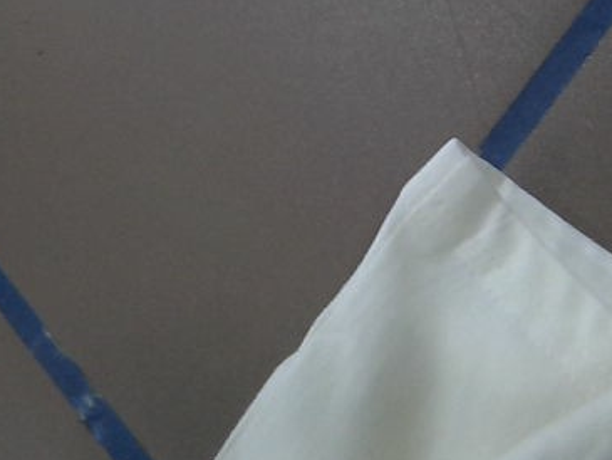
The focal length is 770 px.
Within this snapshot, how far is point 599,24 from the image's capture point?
8.27 inches

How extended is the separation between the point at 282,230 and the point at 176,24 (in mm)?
98

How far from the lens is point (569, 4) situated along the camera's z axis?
21.6 centimetres

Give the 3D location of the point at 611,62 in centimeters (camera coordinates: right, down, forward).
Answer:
(8.4, -4.6, 20.6)

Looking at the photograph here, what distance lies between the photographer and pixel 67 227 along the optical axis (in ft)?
0.944

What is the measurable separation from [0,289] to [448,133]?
176 millimetres

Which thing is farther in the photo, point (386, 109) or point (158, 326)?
point (158, 326)

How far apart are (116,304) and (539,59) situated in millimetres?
158

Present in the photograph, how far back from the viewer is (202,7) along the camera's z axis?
0.935ft

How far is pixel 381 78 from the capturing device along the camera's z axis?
0.240m

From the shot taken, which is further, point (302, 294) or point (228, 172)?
point (228, 172)

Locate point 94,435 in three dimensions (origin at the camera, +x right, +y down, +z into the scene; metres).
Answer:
(-0.067, 0.065, 0.258)

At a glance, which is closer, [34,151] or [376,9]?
[376,9]

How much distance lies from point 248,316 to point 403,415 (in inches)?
2.37

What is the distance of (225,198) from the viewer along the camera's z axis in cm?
25.7

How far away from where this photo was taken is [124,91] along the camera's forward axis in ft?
0.960

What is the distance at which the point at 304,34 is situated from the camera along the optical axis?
0.850ft

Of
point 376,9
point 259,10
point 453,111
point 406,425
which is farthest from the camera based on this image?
point 259,10

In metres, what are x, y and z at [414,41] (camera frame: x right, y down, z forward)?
(0.034, -0.059, 0.238)

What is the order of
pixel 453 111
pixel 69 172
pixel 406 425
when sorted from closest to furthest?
pixel 406 425, pixel 453 111, pixel 69 172

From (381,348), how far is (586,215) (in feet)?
0.212

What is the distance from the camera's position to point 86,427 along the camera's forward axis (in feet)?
0.854

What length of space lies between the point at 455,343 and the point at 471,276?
0.018m
